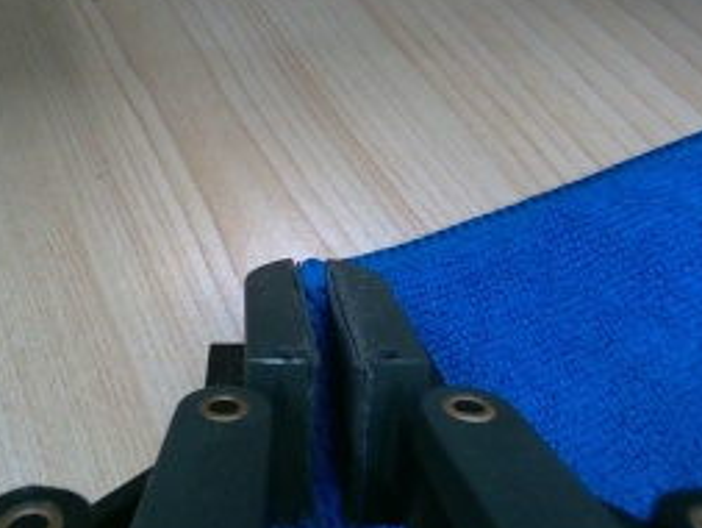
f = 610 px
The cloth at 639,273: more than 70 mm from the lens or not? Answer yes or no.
yes
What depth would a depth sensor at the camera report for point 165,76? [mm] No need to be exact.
155 mm
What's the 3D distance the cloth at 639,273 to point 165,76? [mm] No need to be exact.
119 mm
